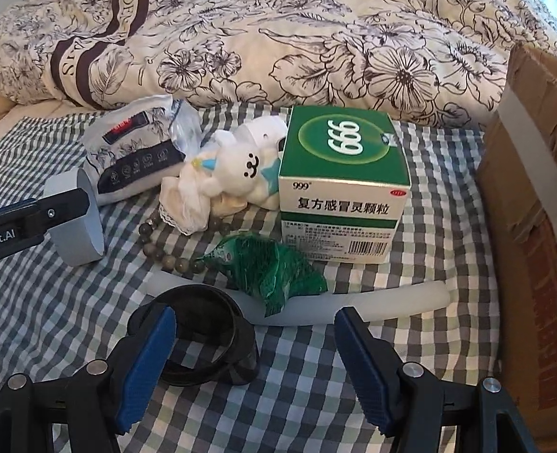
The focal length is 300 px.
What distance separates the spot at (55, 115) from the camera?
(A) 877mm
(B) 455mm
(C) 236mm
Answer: (B) 455mm
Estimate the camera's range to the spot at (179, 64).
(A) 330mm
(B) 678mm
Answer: (A) 330mm
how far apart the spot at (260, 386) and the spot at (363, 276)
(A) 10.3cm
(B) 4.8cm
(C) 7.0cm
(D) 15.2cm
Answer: (A) 10.3cm
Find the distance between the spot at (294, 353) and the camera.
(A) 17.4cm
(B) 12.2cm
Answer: (A) 17.4cm
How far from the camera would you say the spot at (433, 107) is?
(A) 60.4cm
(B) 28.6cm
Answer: (B) 28.6cm
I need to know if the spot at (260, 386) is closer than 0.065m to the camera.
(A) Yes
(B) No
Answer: (B) No
